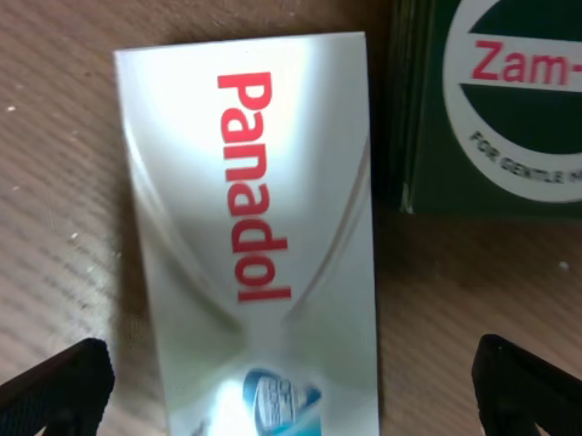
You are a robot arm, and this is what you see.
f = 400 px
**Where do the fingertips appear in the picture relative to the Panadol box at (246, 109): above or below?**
In the picture, the fingertips are below the Panadol box at (246, 109).

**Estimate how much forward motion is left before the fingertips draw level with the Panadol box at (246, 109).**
Around 1.1cm forward.

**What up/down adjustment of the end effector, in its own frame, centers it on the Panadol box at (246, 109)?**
Shift 5.7cm up.

